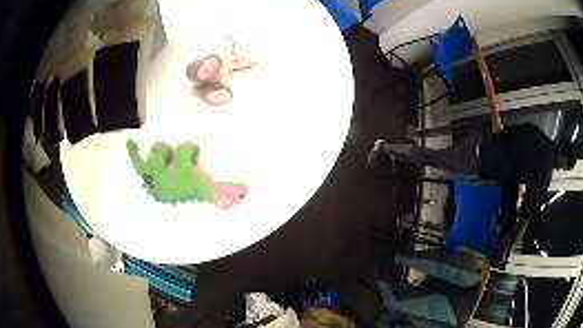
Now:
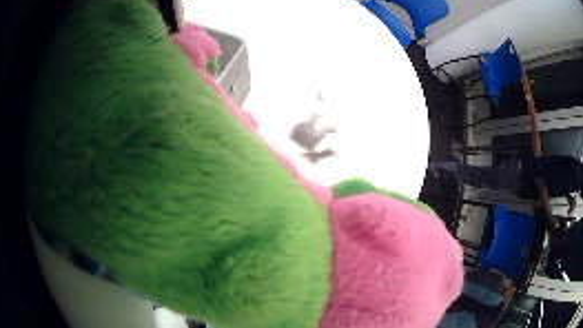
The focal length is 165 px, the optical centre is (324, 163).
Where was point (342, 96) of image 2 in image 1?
[246, 44]
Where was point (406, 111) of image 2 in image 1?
[322, 62]
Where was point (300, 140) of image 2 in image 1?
[188, 74]
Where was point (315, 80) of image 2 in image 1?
[221, 33]
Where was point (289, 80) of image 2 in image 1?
[197, 35]
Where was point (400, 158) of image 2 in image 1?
[312, 105]
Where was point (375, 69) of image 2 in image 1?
[288, 25]
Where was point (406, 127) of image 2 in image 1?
[322, 76]
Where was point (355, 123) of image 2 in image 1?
[258, 67]
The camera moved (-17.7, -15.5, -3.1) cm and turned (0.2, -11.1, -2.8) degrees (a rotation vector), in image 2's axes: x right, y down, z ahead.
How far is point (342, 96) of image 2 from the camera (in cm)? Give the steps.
Same point in image 1: (246, 44)
Lens distortion: too large to triangulate
Estimated depth ~ 43.5 cm
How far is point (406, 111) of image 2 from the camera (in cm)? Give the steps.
Same point in image 1: (322, 62)
Lens distortion: too large to triangulate
Estimated depth ~ 52.0 cm
